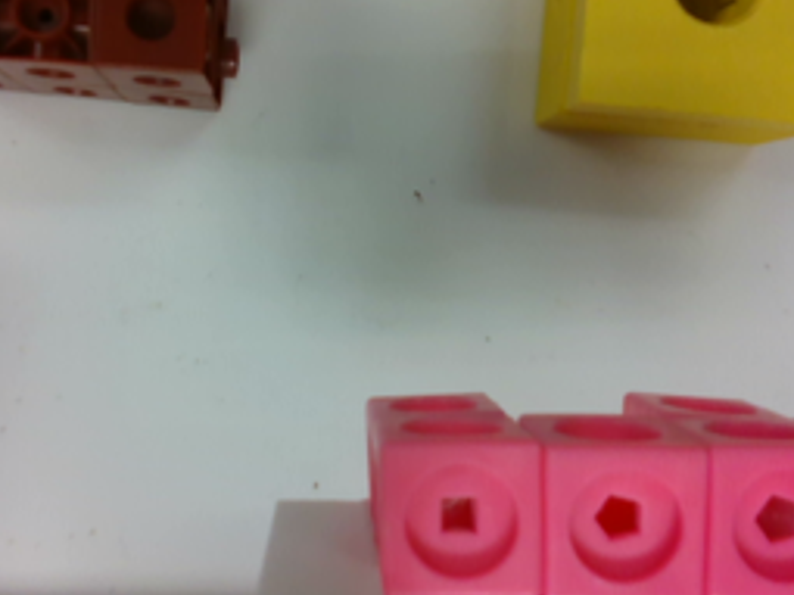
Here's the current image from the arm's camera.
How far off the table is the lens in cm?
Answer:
The camera is at 20.7 cm.
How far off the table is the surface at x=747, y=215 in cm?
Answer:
It's 0.0 cm up.
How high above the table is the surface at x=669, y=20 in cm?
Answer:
Its height is 3.0 cm.
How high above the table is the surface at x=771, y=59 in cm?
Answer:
It's 3.0 cm up.
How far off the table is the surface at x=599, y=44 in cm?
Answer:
Its height is 3.0 cm.
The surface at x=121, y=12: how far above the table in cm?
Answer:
Its height is 3.8 cm.
